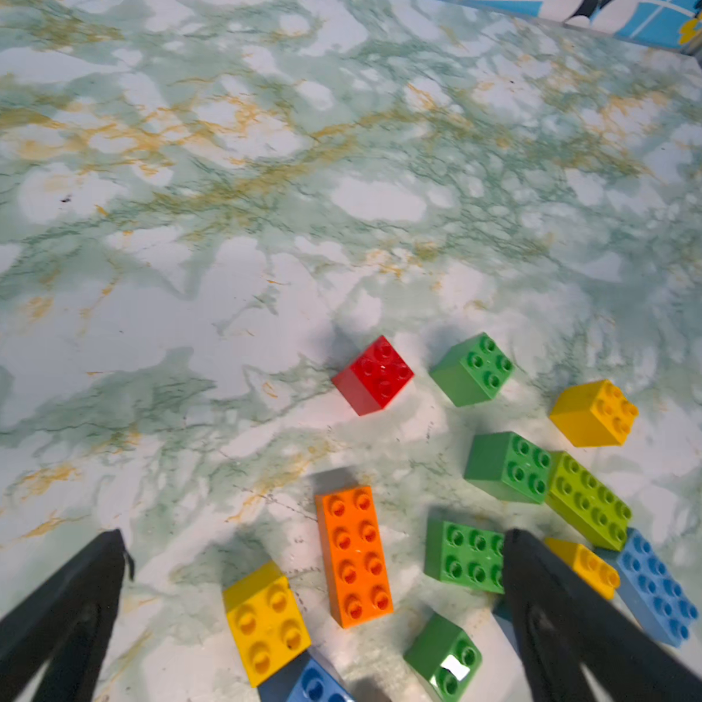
Relative to where the jaws point in the wrist view, the yellow brick at pixel (262, 610) is 4.3 in down.
The separation between the fingertips and the green square brick at pixel (508, 464) measures 7.9 in.
Depth-wise, along the approach, the yellow brick at pixel (262, 610) lies in front of the fingers by 1.9 in.
